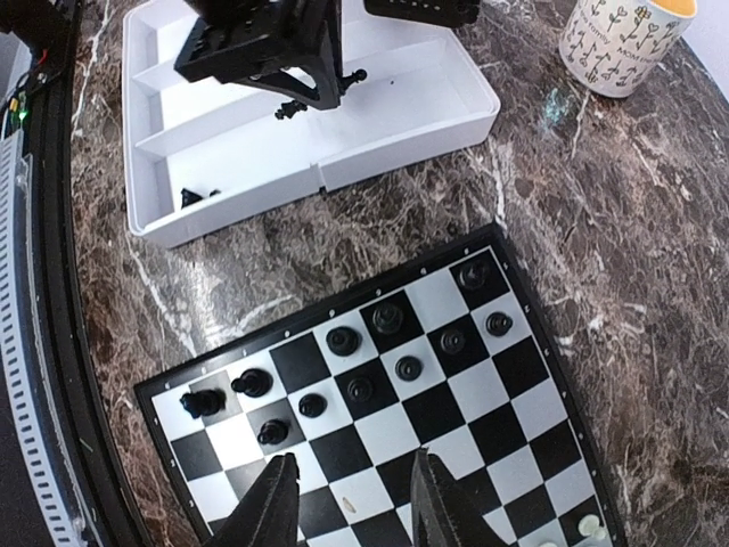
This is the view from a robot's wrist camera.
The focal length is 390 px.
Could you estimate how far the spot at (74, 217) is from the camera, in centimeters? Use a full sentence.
In camera coordinates, the spot at (74, 217) has a depth of 29.3 cm.
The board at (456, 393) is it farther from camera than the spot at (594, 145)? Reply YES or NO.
NO
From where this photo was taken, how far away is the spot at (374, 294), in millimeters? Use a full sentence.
The spot at (374, 294) sits 244 mm from the camera.
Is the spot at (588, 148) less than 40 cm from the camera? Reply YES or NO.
YES
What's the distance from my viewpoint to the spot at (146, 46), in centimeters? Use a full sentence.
The camera is separated from the spot at (146, 46) by 30.9 cm.
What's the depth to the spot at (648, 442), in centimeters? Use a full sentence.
In this image, the depth of the spot at (648, 442) is roughly 22.3 cm.
